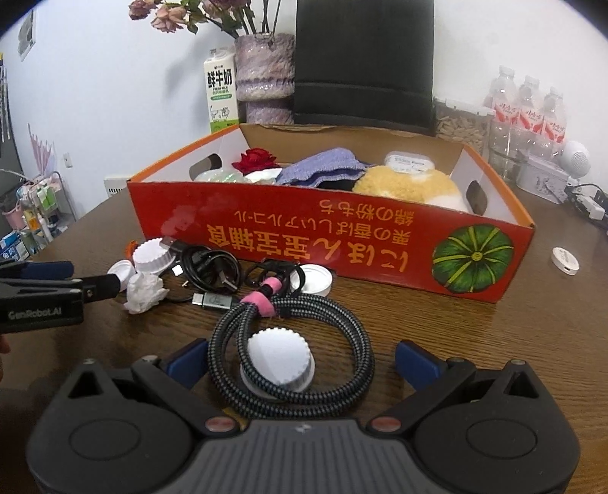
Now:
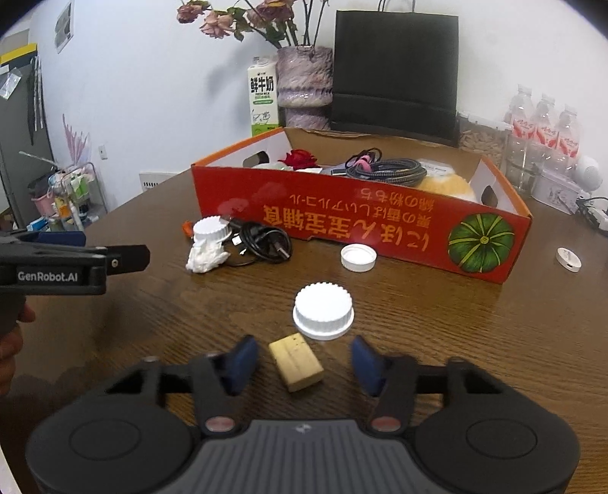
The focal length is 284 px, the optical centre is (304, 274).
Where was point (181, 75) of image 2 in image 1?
[139, 75]
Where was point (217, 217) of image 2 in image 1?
[159, 241]
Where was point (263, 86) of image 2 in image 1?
[221, 80]
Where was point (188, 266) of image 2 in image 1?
[126, 306]
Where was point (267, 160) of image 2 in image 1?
[219, 164]
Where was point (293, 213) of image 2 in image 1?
[241, 233]
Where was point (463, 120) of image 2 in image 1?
[440, 105]
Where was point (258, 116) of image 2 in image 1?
[217, 112]
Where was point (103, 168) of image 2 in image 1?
[68, 176]
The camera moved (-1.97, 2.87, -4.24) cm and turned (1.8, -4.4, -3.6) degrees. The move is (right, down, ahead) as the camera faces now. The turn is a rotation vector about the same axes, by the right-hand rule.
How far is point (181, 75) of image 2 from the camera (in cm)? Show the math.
In image 1: (139, 75)
Lens distortion: too large to triangulate
Depth ≈ 73.0 cm
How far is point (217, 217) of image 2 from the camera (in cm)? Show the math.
In image 1: (159, 241)
Lens distortion: too large to triangulate
Depth ≈ 28.5 cm
